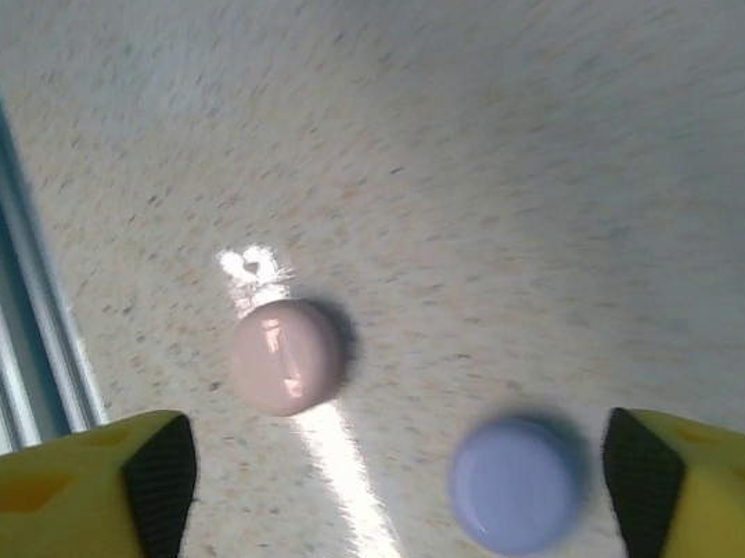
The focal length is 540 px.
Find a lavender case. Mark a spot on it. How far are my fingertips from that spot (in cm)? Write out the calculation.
Where the fingertips would meet: at (399, 436), depth ≈ 9.3 cm
Lavender case: at (517, 485), depth ≈ 19.6 cm
Forward = object depth − fingertip depth = 19.6 − 9.3 = 10.3 cm
Right of the fingertips ≈ 4.4 cm
Down from the fingertips ≈ 5.6 cm
Distance = √(forward² + right² + down²) = √(10.3² + 4.4² + 5.6²) = 12.5 cm
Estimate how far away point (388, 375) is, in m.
0.233
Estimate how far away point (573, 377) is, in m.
0.213
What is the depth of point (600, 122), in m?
0.223
